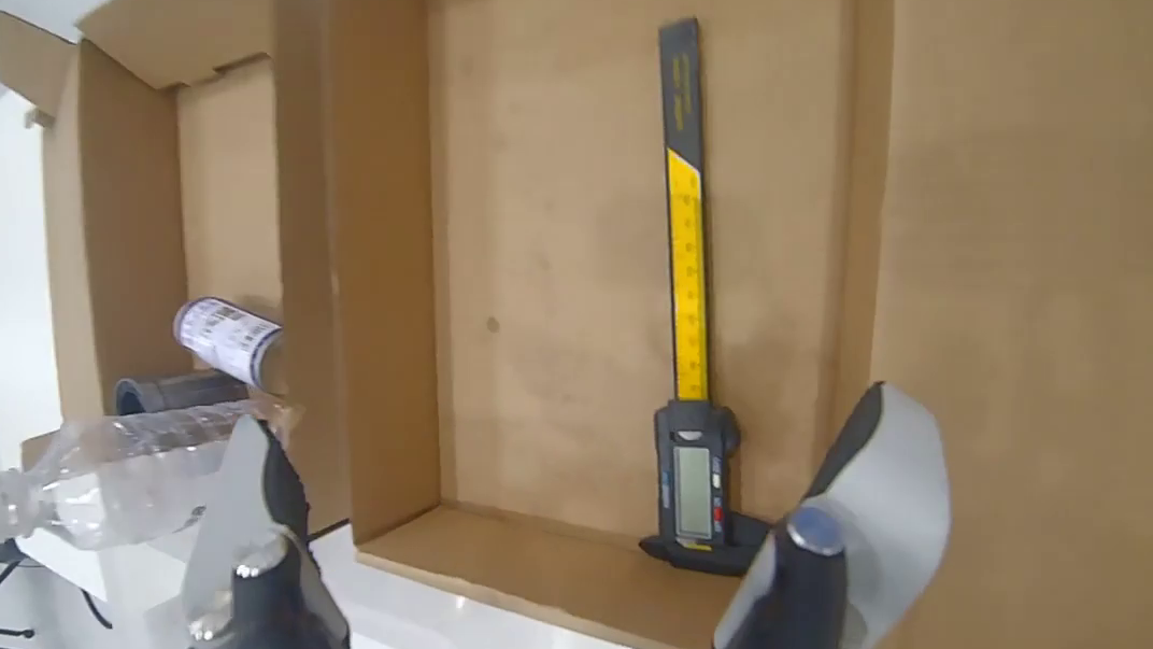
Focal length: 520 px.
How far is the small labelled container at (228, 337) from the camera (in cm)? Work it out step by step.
Physical size: about 4.0 cm
Opposite edges: (223, 370), (250, 312)
Apparent size = sqrt((250 - 223)^2 + (370 - 312)^2) = 64 px
Depth = focal length * physical size / apparent size = 520 * 4.0 / 64 = 32.5 cm
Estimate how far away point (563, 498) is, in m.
0.270
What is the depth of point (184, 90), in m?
0.372
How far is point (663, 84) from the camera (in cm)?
21.6
